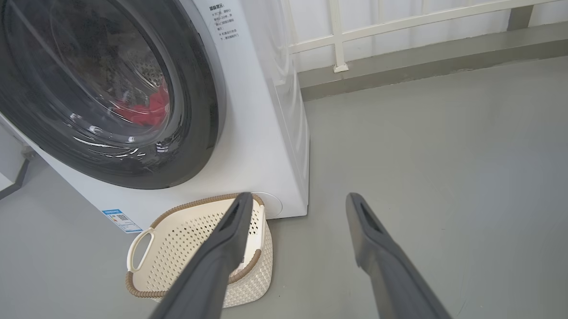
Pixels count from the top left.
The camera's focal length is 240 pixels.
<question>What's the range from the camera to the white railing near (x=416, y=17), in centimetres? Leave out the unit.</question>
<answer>98.4</answer>
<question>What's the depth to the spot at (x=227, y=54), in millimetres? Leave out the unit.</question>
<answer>357</answer>
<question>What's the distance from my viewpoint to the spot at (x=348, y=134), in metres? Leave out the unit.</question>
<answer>0.826</answer>
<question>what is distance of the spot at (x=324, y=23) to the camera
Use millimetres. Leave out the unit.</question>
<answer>1044</answer>
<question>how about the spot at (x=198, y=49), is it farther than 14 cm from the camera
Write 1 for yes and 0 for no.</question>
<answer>1</answer>
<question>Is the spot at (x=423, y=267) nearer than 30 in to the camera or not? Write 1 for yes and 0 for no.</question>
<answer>1</answer>
